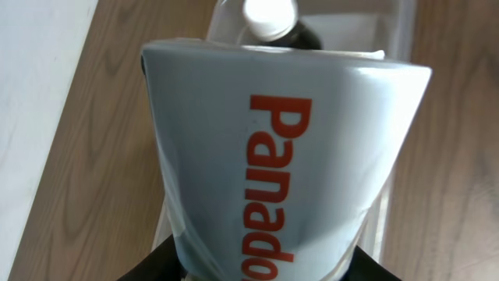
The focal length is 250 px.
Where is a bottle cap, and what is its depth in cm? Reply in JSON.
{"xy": [270, 15], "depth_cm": 15.7}
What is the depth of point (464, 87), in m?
0.204
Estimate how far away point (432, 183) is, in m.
0.198
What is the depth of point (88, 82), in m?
0.401
